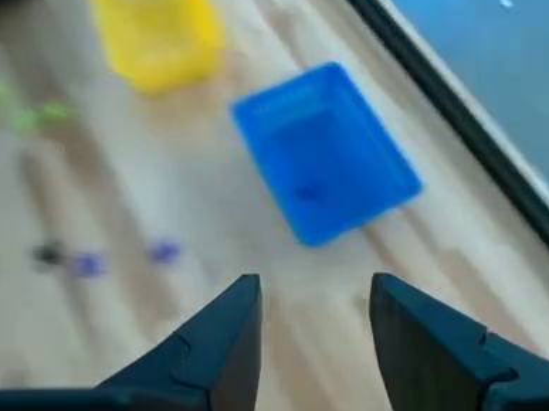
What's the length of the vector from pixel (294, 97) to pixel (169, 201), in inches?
6.3 in
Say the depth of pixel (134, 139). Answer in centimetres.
48.0 cm
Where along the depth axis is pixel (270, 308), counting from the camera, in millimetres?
412 mm
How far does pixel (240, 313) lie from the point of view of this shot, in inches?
3.2 in
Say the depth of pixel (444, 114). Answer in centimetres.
47.4 cm
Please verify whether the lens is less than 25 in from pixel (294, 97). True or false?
True
